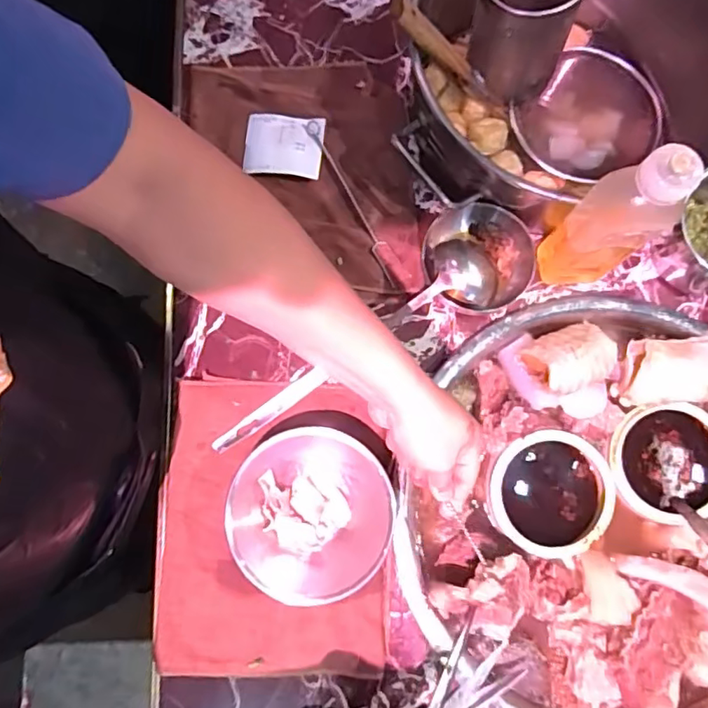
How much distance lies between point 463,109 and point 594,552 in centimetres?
54.2

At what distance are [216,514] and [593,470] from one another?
0.381 m

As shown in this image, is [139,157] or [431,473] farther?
[431,473]

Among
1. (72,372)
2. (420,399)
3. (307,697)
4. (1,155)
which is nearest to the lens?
(1,155)

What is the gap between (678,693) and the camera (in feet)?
1.804

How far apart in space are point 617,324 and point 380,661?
0.419m

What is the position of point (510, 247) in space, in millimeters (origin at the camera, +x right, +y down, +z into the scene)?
(167, -113, 599)

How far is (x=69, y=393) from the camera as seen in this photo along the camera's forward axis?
0.380 meters

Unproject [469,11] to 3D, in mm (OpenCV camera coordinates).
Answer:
(159, -472, 776)

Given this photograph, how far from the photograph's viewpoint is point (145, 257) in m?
0.368

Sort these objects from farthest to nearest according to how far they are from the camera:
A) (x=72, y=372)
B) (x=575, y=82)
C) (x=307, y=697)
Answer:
(x=575, y=82) > (x=307, y=697) > (x=72, y=372)

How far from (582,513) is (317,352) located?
0.360 metres

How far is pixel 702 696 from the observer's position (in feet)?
1.801

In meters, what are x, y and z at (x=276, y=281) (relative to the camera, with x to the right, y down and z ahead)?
(-0.052, -0.048, 0.374)

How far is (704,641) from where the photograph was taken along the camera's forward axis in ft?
1.809

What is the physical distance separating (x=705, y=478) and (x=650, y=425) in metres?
0.078

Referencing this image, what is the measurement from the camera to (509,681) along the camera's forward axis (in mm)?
530

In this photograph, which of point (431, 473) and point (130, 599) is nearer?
point (431, 473)

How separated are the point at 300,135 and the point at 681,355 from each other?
463mm

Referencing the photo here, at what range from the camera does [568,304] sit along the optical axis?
0.601m

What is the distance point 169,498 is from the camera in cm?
56.2

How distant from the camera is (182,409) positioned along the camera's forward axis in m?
0.574

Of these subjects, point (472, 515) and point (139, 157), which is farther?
point (472, 515)
